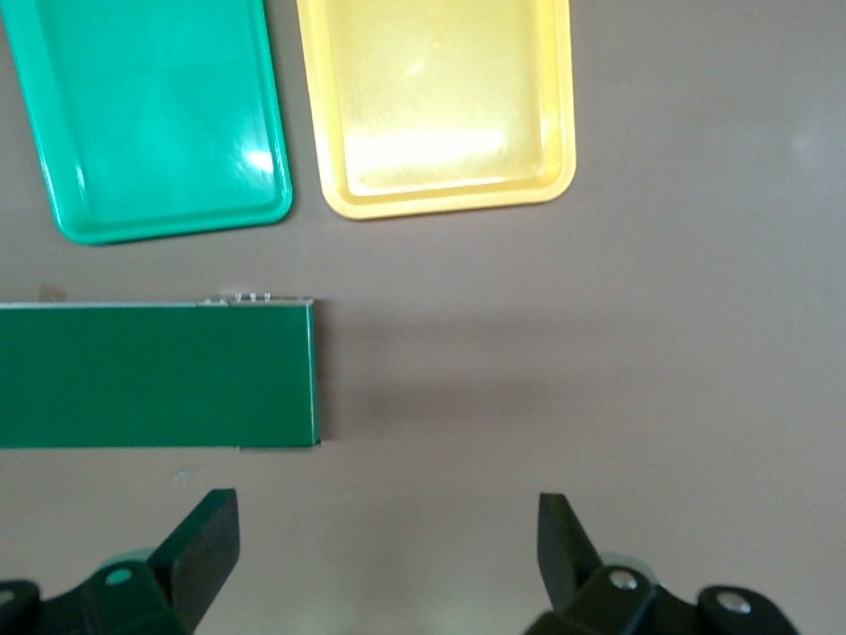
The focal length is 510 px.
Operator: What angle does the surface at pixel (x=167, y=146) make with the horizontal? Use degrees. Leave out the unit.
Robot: 0
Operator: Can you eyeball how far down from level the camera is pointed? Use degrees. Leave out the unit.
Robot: 79
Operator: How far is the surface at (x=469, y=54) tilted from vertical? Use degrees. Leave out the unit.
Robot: 89
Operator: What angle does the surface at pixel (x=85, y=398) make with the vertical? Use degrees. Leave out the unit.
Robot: 88
